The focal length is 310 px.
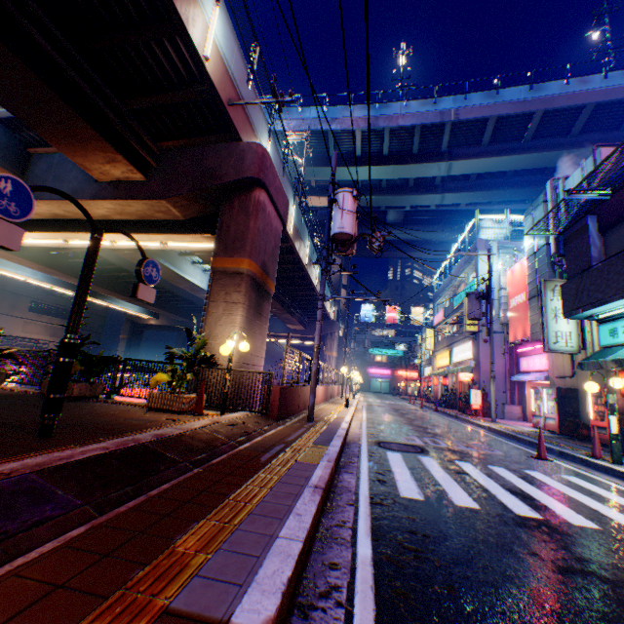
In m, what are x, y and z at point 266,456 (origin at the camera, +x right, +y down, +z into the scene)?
(-0.75, 2.41, 5.19)

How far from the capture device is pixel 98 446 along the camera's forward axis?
3969 millimetres

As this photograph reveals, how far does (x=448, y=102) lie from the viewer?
27.8 m

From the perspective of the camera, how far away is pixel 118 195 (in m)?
11.4

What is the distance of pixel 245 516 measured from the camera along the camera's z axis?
2.96 metres

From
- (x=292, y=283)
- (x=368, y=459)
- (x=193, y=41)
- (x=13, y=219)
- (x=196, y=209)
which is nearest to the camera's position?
(x=13, y=219)

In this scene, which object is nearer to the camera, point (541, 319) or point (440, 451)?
point (440, 451)

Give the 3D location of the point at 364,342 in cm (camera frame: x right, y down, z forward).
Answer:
(1212, 714, 7250)

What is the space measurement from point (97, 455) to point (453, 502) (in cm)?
474

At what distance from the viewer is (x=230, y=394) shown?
29.7ft

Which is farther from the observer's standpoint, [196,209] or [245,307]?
[196,209]

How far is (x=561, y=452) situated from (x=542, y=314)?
735 centimetres

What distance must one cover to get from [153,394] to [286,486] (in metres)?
5.43

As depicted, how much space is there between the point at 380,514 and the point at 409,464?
299cm

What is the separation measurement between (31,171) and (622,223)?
70.4 ft

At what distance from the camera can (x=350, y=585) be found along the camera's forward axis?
244 cm

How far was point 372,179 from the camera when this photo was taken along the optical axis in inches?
1430

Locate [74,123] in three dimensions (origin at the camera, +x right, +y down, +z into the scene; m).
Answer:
(-6.82, -5.42, 8.97)

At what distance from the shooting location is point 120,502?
298 centimetres

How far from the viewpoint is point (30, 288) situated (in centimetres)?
4334

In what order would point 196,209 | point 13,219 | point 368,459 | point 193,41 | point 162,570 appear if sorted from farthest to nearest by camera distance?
point 196,209, point 193,41, point 368,459, point 13,219, point 162,570

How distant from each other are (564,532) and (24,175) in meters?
18.6

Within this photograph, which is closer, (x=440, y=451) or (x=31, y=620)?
(x=31, y=620)
